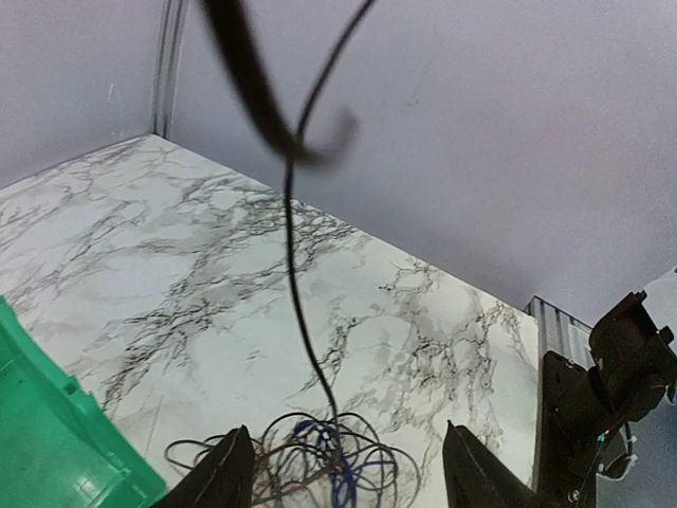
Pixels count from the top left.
Can you tell how much farther the camera is from the point at 193,112 than from the point at 602,370? (in cm)
From the camera, the point at 193,112 is more distant than the point at 602,370 by 33.4 cm.
Which is at less depth: the point at 330,352 or the point at 395,116?
In the depth comparison of the point at 330,352 and the point at 395,116, the closer one is the point at 330,352.
Is the distance from the camera to the point at 225,193 smaller than the distance from the camera to the point at 391,392? (Y/N)
N
Looking at this photo, what's the depth of the point at 396,355? (in cm)
The point at 396,355 appears at a camera distance of 32.1 cm.
How long would a straight line from the point at 396,355 to the point at 193,112 be? (in cm)
The vector from the point at 396,355 to the point at 193,112 has a length of 54.3 cm.
how far apart the point at 602,370 and the point at 395,116
(in cm)
The real-world distance between the point at 602,370 and the point at 395,116 is approximately 38.4 cm.
